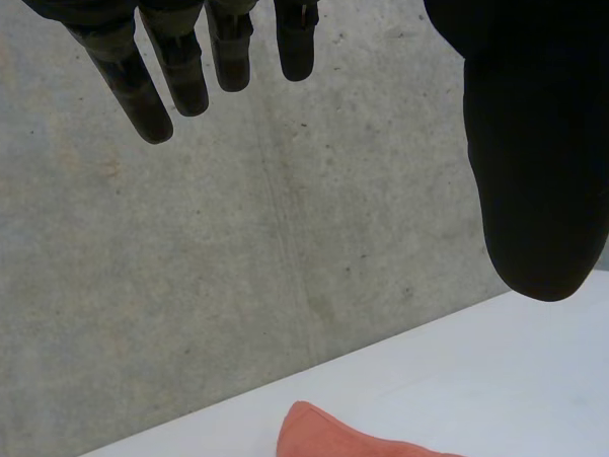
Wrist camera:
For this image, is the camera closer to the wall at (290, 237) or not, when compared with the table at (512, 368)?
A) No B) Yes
A) No
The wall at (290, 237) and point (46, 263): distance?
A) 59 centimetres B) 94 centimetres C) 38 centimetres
C) 38 centimetres
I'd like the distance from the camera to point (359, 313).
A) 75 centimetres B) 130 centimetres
A) 75 centimetres
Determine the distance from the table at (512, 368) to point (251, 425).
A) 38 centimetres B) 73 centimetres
A) 38 centimetres
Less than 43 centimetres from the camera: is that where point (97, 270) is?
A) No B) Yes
A) No
